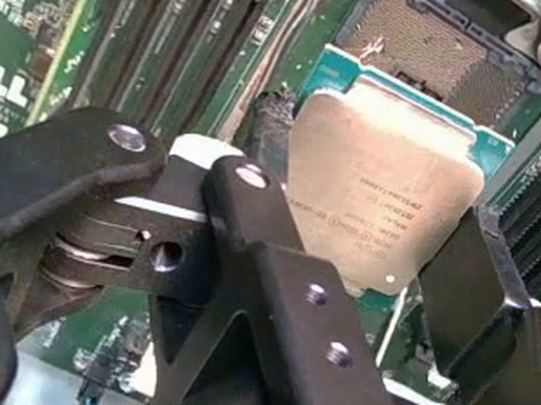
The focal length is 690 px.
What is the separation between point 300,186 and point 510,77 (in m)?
0.068

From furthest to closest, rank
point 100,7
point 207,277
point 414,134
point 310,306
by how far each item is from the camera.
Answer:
1. point 100,7
2. point 414,134
3. point 207,277
4. point 310,306

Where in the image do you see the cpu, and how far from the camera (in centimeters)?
(381, 183), 14.4 centimeters

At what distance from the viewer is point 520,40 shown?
16.9cm

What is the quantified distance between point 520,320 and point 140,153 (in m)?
0.071

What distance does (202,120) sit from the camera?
187 millimetres

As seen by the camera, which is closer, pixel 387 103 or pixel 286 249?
pixel 286 249

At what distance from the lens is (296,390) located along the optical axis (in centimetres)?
6.9

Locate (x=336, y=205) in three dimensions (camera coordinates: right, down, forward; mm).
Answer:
(14, 1, 147)

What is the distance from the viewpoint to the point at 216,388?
0.076 m

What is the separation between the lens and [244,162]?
115mm

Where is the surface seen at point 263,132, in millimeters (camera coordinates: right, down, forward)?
(-1, -13, 131)

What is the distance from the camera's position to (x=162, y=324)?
108 millimetres

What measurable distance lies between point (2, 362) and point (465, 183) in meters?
0.107

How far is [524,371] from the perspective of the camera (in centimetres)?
10.5

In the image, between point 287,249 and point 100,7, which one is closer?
point 287,249

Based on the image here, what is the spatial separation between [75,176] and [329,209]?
0.068 meters

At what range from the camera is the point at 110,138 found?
0.340 feet
